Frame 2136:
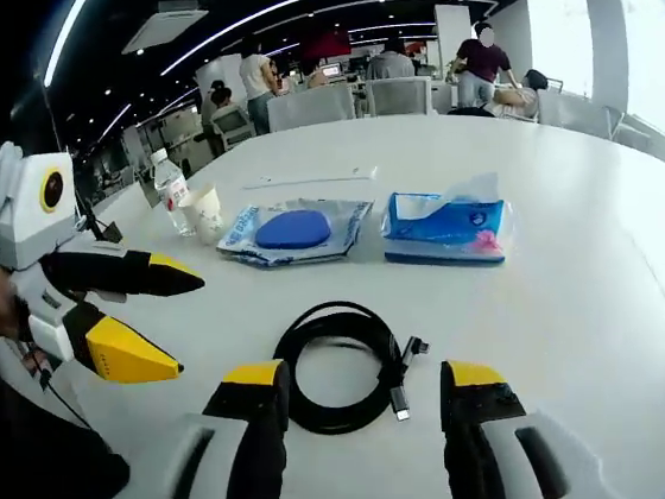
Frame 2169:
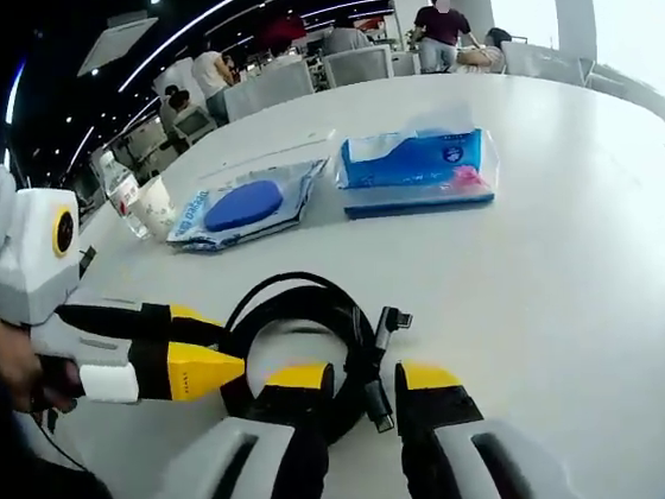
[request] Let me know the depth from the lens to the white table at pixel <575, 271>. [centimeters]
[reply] Approx. 12.0 cm
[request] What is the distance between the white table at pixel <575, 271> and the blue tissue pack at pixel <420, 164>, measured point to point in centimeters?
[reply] Approx. 16.0 cm
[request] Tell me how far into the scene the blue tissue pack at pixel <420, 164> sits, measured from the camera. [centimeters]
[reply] Approx. 20.4 cm
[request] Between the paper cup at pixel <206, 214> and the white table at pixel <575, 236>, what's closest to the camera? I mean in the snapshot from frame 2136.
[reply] The white table
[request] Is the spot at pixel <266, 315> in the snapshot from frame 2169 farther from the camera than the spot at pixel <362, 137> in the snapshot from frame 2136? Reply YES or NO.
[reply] NO
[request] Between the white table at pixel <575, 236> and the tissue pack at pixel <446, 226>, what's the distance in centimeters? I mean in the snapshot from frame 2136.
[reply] Approx. 21.1 cm
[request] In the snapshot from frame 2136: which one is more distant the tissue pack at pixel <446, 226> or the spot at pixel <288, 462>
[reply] The tissue pack at pixel <446, 226>
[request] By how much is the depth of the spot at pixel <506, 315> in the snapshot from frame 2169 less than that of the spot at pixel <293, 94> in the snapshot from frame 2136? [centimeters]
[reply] 101.1 cm
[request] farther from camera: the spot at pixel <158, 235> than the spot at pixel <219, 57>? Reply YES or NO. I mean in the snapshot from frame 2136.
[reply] NO
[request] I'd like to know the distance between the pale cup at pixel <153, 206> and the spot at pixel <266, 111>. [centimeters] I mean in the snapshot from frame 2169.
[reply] Approx. 70.3 cm
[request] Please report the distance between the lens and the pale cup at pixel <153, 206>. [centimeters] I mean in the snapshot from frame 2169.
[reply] Approx. 31.1 cm
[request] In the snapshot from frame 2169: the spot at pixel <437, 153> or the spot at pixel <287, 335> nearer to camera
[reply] The spot at pixel <287, 335>
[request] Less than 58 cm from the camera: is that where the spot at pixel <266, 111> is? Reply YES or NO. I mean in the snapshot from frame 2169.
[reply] NO
